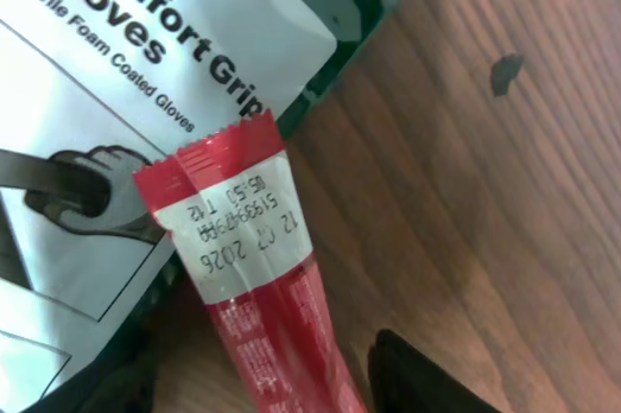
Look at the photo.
Distance of the package at (44,94) from the lens?
[A] 7 cm
[B] 4 cm
-> [A] 7 cm
In end-effector terms, how much left/right and up/down until the tool tip points at the package at (44,94)?
[A] right: 4 cm and up: 6 cm
[B] left: 4 cm and up: 6 cm
[C] right: 4 cm and down: 6 cm
[D] left: 4 cm and down: 6 cm
-> [B] left: 4 cm and up: 6 cm
